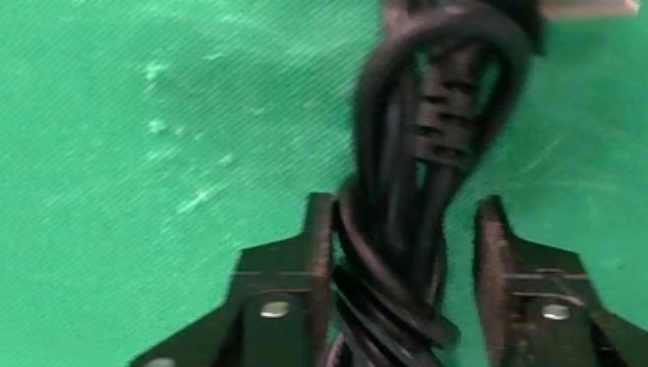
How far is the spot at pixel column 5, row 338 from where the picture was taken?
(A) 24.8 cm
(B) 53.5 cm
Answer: A
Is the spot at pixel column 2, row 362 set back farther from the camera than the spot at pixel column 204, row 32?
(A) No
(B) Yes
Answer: B
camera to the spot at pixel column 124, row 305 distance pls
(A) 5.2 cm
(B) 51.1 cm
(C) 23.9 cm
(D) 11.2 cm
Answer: C
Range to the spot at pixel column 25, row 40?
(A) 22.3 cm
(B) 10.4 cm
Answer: A
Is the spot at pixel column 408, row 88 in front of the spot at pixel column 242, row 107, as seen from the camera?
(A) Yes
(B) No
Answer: A
